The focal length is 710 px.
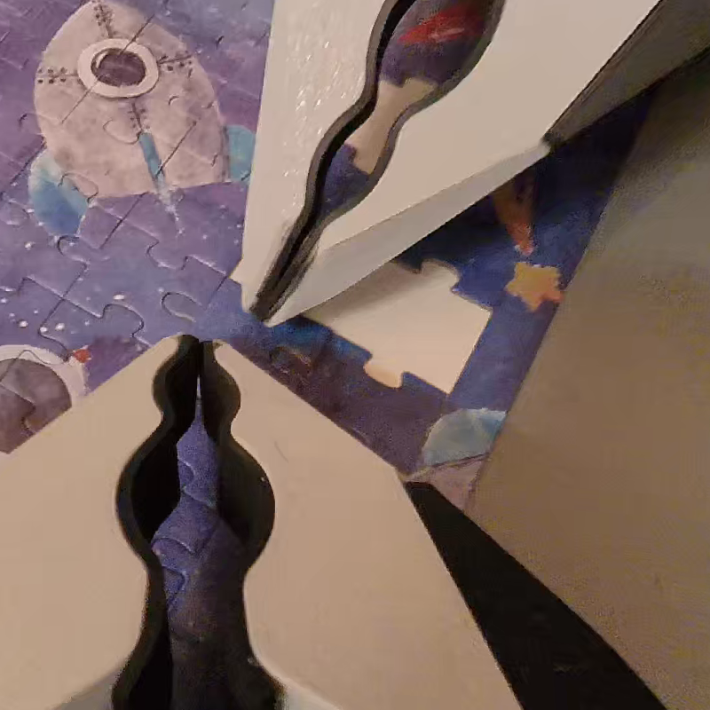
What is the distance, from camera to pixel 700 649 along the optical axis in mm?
170

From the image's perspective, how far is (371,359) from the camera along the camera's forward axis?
0.182m

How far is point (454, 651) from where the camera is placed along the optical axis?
0.074 m

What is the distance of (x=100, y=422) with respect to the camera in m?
0.101

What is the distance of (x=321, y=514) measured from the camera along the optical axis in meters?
0.090
